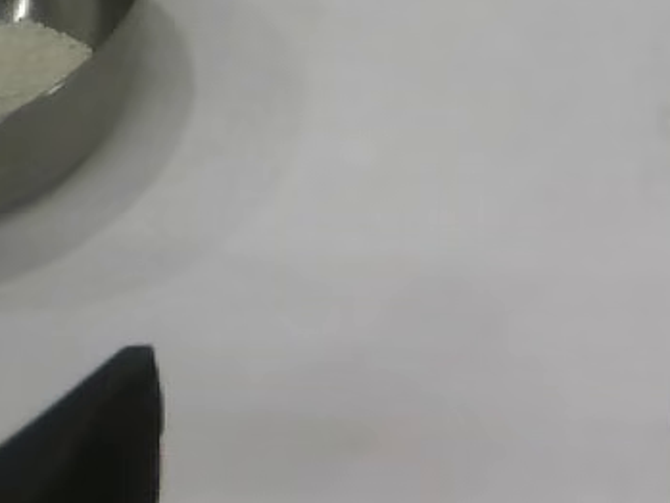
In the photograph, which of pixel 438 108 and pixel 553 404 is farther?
pixel 438 108

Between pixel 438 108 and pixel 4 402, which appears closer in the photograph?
pixel 4 402

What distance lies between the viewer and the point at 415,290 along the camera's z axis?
0.391 m

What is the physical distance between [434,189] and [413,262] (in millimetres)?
40

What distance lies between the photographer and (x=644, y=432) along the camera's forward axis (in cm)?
35.0

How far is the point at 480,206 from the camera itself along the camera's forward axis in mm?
414

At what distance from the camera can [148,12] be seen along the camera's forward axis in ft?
1.645

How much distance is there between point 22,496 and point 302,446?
271 mm

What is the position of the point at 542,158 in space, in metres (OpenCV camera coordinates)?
(0.092, -0.041, 0.428)

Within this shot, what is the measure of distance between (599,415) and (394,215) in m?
0.118

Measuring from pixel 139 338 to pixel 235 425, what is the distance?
0.177 feet

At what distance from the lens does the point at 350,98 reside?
0.456 m

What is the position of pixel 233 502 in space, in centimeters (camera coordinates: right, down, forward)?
(-3.3, 8.4, 34.7)

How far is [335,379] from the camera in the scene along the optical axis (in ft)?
1.218

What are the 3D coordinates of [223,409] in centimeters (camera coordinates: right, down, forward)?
(-3.9, 5.6, 36.7)

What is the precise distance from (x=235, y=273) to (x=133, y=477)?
28.8cm

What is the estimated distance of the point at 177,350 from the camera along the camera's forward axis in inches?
15.07

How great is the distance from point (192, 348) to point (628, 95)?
0.750 ft

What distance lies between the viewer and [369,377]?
0.371m

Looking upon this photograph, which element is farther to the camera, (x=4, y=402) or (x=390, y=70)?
(x=390, y=70)

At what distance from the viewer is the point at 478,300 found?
1.270 ft
